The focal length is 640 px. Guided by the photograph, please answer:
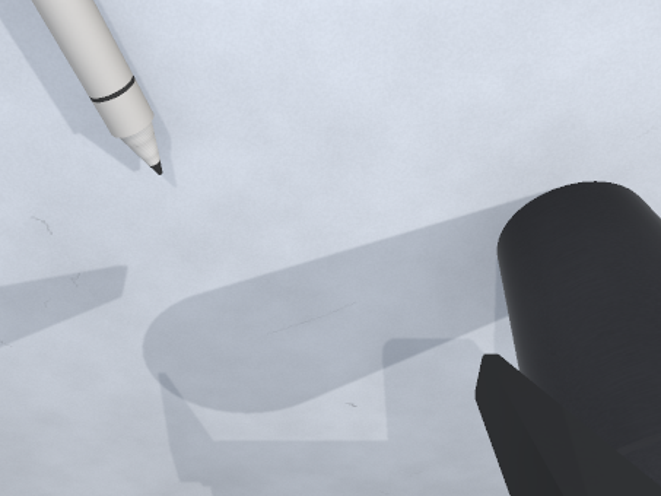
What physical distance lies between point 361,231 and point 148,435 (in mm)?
146

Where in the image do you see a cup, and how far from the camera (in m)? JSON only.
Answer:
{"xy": [655, 356], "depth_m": 0.141}

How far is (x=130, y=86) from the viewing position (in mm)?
152

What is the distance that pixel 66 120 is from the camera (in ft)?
0.546

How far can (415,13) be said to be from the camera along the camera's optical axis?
154mm

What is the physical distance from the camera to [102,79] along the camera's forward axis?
0.479 feet

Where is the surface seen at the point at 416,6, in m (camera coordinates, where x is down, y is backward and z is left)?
(-0.058, -0.152, -0.020)

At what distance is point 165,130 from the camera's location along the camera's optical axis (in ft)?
0.561

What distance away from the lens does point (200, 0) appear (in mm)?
147

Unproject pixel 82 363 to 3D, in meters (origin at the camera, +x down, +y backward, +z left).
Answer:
(0.045, -0.240, 0.095)

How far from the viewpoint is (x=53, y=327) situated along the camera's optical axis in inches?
8.84

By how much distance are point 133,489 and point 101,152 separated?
0.660ft

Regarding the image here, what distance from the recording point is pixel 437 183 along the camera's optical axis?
0.623ft
